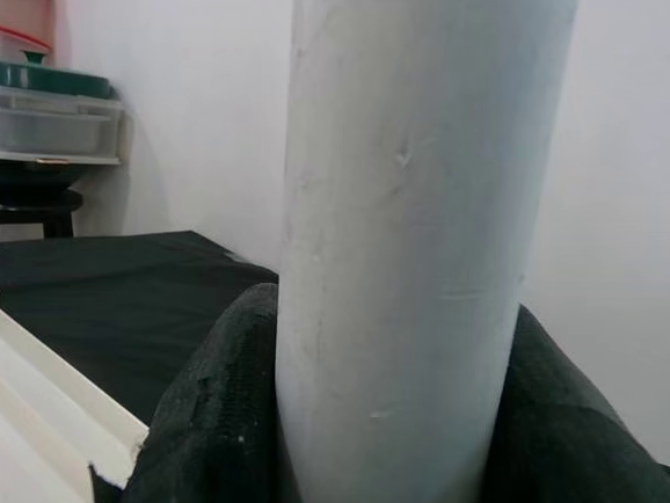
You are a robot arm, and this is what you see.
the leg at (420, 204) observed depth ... 5 centimeters
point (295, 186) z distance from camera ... 6 centimeters
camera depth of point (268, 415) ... 6 centimeters
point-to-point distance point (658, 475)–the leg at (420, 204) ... 4 centimeters
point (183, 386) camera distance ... 7 centimeters
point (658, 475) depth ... 6 centimeters
